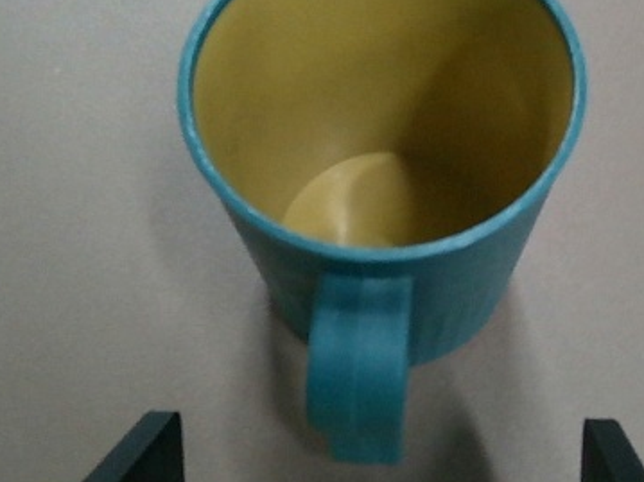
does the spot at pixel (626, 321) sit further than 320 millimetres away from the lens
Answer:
no
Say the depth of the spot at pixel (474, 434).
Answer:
20.0 centimetres
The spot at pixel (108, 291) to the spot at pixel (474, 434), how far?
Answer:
12.0 centimetres
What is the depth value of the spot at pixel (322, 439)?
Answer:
20.4 centimetres
